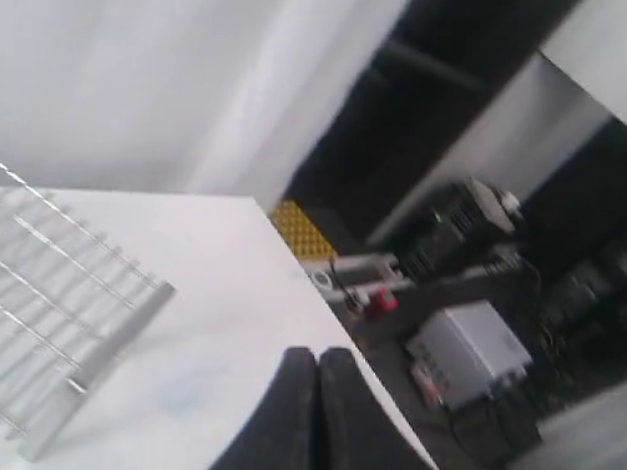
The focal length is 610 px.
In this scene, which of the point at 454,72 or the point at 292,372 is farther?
the point at 454,72

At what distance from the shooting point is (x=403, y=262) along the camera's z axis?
3093mm

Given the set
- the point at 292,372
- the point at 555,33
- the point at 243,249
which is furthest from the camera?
the point at 555,33

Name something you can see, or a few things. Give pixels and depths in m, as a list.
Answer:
- holder (13, 294): 0.584 m

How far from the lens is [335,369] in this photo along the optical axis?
4.09 inches

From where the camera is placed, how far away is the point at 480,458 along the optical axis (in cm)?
245.8

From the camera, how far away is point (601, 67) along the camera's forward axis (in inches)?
105.15

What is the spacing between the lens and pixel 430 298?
10.038ft

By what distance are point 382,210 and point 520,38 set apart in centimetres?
91.7

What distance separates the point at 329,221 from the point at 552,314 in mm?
2357

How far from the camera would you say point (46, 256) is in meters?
0.65

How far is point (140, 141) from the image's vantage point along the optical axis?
0.79 metres

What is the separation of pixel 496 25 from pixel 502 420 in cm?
165.8

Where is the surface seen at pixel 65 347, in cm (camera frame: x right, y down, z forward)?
(-23.1, 10.4, 57.5)

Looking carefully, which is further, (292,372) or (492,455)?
(492,455)

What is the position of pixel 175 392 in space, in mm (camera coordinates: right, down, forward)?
(-139, 157, 617)

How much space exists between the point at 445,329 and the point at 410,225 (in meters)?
0.70

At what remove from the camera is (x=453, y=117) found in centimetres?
263.0
